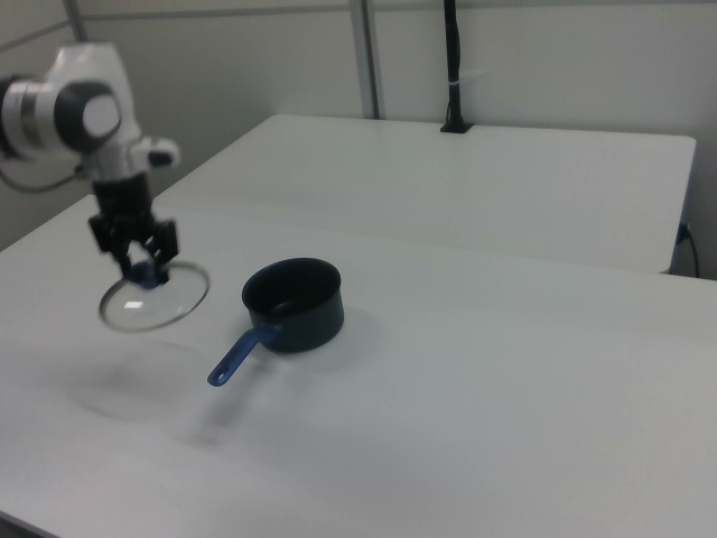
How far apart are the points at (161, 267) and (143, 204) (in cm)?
9.9
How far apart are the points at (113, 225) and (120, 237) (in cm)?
2.2
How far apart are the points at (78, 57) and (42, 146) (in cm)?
12.4
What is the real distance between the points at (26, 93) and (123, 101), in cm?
12.8
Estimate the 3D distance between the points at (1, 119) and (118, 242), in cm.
25.3
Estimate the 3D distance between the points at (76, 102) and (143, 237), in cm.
24.0
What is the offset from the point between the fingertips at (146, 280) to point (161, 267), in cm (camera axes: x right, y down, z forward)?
3.5, -2.1, -3.7
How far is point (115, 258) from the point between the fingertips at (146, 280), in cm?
5.6
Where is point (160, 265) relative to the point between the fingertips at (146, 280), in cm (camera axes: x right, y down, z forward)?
3.4, -2.4, -3.9
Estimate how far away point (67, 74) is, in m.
0.825
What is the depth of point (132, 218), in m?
0.981
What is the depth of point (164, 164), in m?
0.955
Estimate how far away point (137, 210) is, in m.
0.964
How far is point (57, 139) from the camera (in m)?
0.804
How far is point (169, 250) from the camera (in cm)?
100.7
